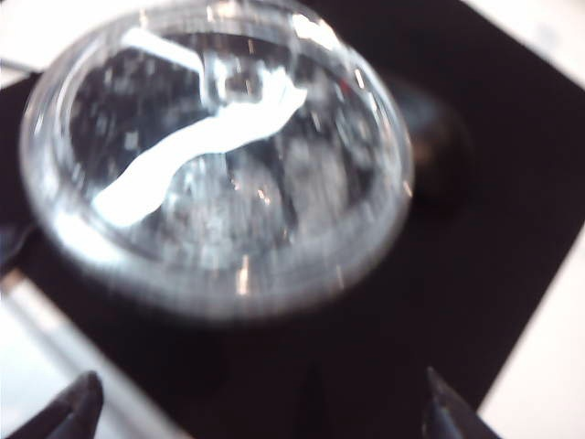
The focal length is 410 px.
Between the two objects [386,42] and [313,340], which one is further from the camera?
[386,42]

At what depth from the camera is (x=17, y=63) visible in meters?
0.224

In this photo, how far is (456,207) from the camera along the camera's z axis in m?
0.244

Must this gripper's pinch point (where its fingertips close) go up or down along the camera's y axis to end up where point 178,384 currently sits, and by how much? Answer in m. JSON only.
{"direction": "down", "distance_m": 0.031}

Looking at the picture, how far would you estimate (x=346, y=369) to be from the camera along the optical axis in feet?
0.628

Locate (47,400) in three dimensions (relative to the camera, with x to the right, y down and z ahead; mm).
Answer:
(-91, 64, 149)

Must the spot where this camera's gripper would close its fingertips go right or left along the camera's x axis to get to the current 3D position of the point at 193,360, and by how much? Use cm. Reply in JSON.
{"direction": "left", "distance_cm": 3.7}

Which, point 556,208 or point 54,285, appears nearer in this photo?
point 54,285

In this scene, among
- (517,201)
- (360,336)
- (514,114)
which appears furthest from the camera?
(514,114)

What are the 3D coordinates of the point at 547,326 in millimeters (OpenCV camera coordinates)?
(132, 57, 224)

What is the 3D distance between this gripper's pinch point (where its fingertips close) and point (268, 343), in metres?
0.096

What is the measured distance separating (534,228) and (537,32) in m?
0.196

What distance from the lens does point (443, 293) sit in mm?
218

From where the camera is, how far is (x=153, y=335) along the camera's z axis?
17.9 centimetres

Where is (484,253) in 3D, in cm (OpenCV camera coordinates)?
(10.4, 1.9, 23.5)

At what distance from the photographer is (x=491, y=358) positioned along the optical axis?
0.685ft

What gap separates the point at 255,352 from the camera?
0.609 feet

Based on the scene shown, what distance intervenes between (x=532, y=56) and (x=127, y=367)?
351mm

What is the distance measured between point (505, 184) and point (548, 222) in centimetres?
3.4

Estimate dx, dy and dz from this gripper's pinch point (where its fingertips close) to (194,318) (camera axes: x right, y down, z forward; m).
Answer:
(-0.038, 0.006, 0.090)

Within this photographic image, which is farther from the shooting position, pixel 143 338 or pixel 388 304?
pixel 388 304

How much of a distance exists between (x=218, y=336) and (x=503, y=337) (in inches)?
5.69

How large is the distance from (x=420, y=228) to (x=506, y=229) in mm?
56

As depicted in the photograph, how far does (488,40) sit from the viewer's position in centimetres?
32.1

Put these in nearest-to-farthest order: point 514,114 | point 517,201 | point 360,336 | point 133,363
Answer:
point 133,363
point 360,336
point 517,201
point 514,114

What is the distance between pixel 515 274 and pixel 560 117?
14.1 centimetres

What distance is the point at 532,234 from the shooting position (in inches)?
9.76
